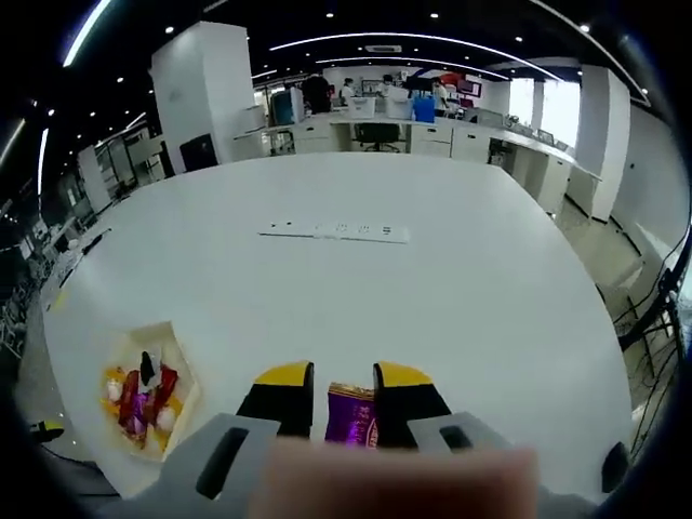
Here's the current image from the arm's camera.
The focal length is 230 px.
how much farther is the surface at [369, 123] compared to the surface at [325, 307]

About 241.9 cm.

Estimate depth: the surface at [498, 271].

It's 31.5 cm away.

Calculate the distance from the surface at [498, 271] to the surface at [227, 222].

That's roughly 58.4 cm.

